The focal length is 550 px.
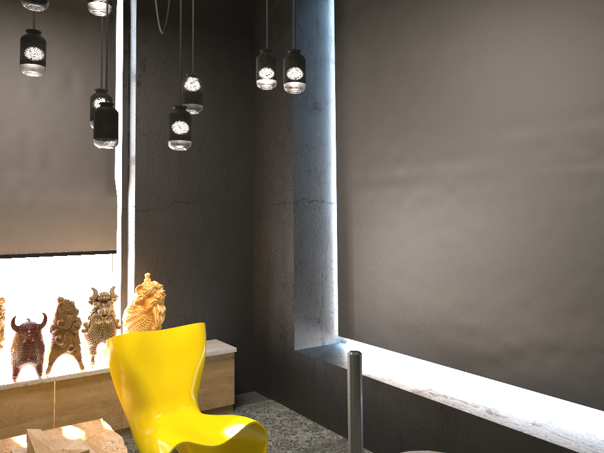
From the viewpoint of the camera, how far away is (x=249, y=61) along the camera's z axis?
5088 millimetres

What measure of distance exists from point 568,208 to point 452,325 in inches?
44.9

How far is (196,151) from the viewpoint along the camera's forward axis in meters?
4.80

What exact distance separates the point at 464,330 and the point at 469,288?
0.29m

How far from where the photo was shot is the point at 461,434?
3157mm

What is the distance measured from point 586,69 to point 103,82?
364 centimetres

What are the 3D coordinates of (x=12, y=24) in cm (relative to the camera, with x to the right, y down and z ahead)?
(-225, -157, 417)

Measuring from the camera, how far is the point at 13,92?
165 inches

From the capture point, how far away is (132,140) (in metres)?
4.56

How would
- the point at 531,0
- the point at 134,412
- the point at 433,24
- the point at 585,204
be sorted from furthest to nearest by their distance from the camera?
the point at 433,24 → the point at 134,412 → the point at 531,0 → the point at 585,204

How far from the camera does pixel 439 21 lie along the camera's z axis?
3.74 m

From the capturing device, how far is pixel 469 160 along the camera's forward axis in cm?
357

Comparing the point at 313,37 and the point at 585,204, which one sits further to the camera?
the point at 313,37

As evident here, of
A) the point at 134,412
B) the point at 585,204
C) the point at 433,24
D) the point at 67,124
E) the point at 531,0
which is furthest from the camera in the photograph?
the point at 67,124

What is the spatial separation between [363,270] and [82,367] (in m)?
2.20

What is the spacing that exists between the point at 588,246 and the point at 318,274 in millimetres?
2274

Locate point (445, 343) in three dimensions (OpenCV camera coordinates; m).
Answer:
(0.98, 0.79, 3.79)

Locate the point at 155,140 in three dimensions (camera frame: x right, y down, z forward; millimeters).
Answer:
(-1240, -728, 4596)

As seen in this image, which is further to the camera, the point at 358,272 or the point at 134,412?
the point at 358,272

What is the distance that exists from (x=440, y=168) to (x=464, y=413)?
1.58 m

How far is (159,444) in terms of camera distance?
3.01 meters

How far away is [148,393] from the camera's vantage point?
342 centimetres

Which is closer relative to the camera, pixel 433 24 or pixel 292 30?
pixel 433 24
